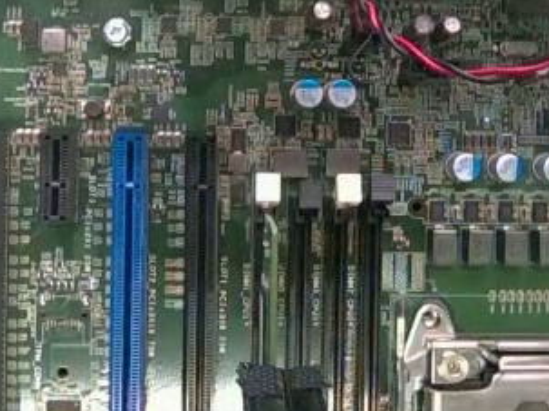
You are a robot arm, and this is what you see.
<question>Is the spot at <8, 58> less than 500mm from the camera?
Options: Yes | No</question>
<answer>Yes</answer>
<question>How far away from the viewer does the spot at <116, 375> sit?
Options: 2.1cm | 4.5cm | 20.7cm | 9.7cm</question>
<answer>20.7cm</answer>
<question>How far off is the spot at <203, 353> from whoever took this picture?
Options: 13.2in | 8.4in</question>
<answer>8.4in</answer>
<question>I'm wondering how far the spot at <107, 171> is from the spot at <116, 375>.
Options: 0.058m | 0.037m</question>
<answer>0.058m</answer>
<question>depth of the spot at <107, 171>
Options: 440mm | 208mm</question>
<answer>208mm</answer>
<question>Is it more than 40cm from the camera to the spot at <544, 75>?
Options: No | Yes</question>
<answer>No</answer>
